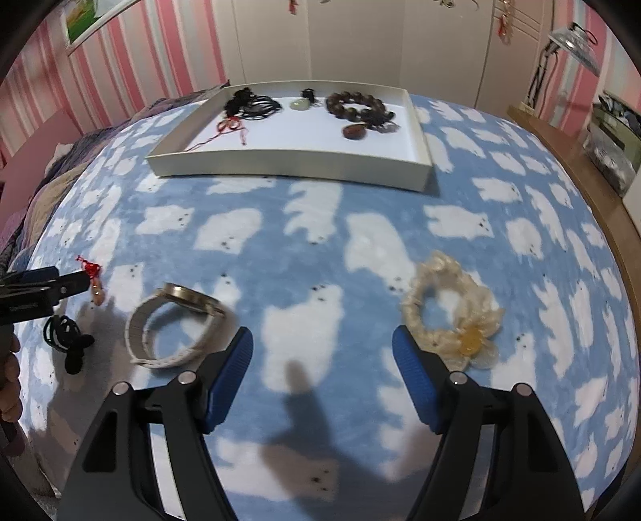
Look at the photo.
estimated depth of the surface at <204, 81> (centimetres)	130
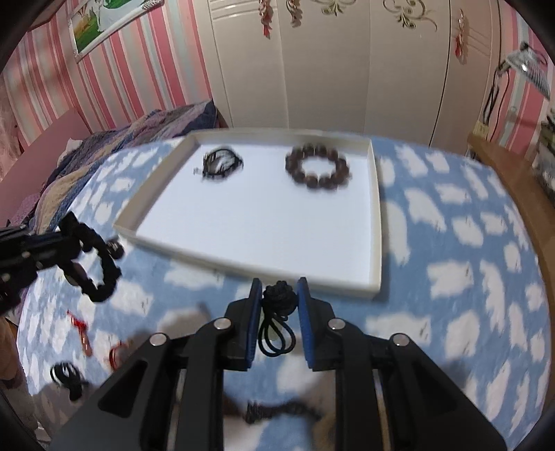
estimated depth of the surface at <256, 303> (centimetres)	10
